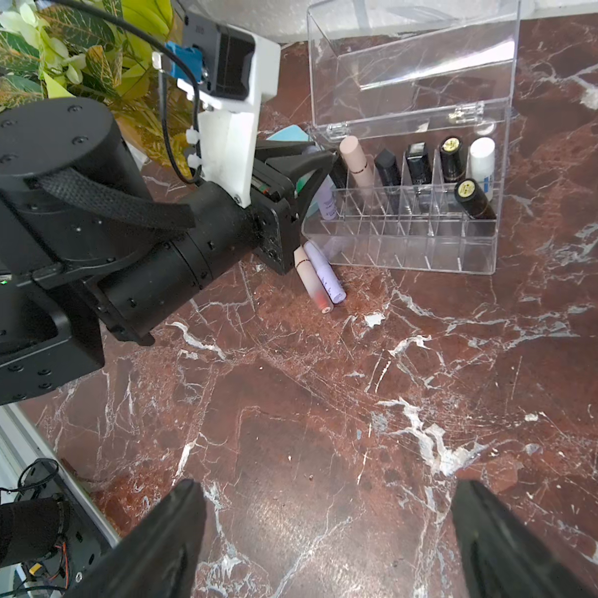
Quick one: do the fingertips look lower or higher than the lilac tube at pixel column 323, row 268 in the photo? In the photo, the fingertips appear lower than the lilac tube at pixel column 323, row 268.
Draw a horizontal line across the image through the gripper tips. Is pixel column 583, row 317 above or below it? In the image, pixel column 583, row 317 is above the gripper tips.
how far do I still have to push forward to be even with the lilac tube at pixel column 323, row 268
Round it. About 29 centimetres, forward only.
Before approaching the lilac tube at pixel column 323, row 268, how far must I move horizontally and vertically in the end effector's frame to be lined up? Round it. Go 1 centimetre left and 5 centimetres down.
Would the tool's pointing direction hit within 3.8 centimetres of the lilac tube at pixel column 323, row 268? No
